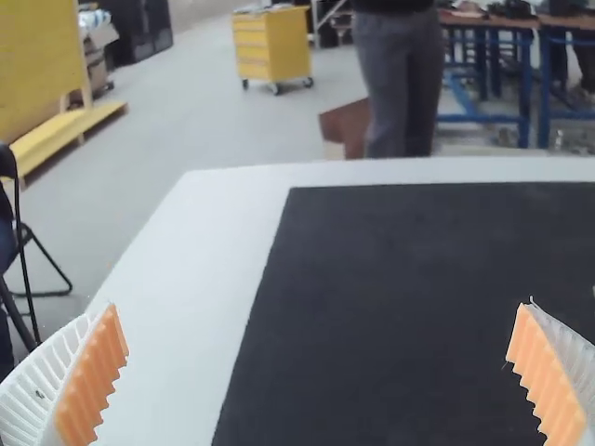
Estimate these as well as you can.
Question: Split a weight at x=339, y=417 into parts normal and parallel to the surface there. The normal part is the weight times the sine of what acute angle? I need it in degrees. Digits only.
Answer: 89

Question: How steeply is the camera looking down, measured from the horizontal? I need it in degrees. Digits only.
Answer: 28

